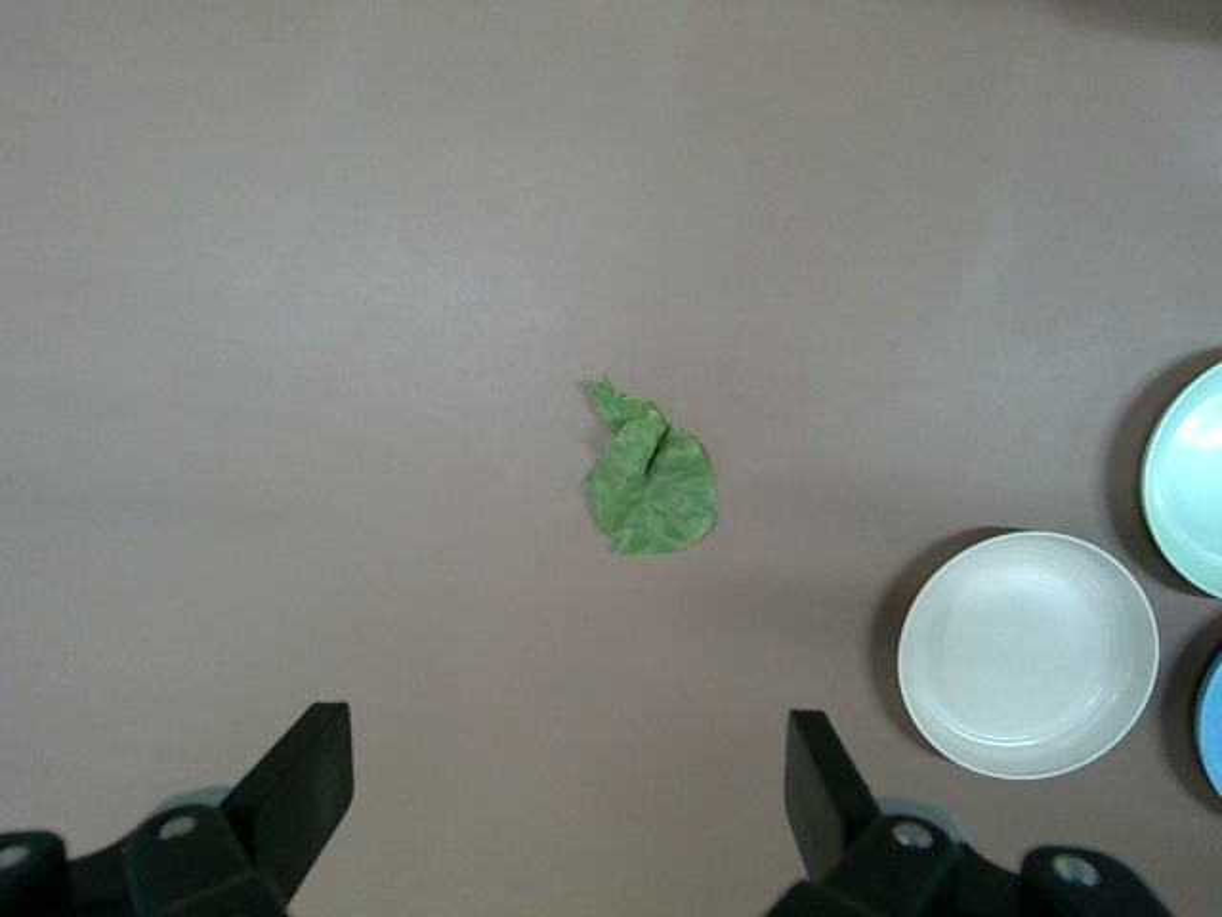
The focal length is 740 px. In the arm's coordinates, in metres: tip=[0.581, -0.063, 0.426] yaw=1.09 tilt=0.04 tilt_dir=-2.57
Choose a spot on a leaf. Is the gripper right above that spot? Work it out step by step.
Leaf: pixel (652, 486)
Where the gripper would land: (624, 509)
Gap right in the picture ≈ 0.022 m
Gap up in the picture ≈ 0.018 m
Picture right, in the arm's axes = (cos(yaw), sin(yaw)) = (cos(1.09), sin(1.09)) = (0.462, 0.887)
Picture up, in the arm's axes = (-sin(yaw), cos(yaw)) = (-0.887, 0.462)
Move = gap right × picture right + gap up × picture up = 0.022 × (0.462, 0.887) + 0.018 × (-0.887, 0.462) = (-0.006, 0.028) m
New position = tip + move = (0.581, -0.063) + (-0.006, 0.028) = (0.575, -0.035) m
Length of the move = √((-0.006)² + 0.028²) = 0.029 m
Lined up (within 0.02 m)? 0.029 ≥ 0.02, so no
